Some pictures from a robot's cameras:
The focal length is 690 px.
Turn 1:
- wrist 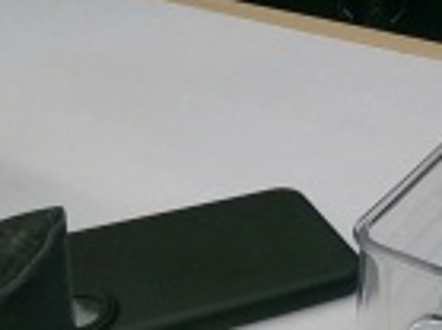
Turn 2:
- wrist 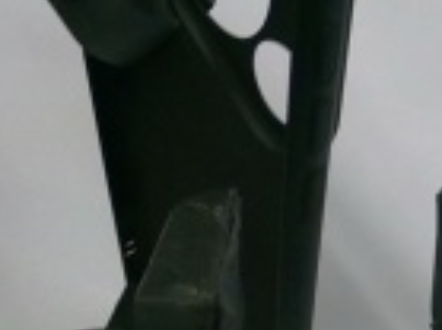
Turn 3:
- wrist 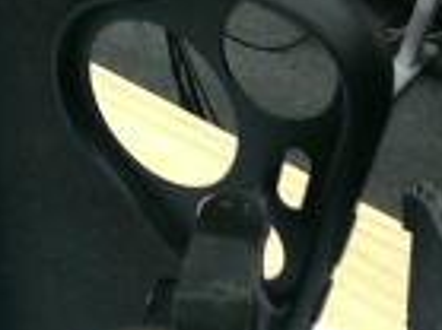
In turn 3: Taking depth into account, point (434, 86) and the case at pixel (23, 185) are 1.602 meters apart.
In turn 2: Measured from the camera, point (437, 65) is 0.355 meters away.
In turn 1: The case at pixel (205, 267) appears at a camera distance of 0.277 meters.
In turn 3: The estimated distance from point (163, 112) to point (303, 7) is 0.287 meters.
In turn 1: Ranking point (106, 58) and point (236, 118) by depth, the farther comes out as point (106, 58).
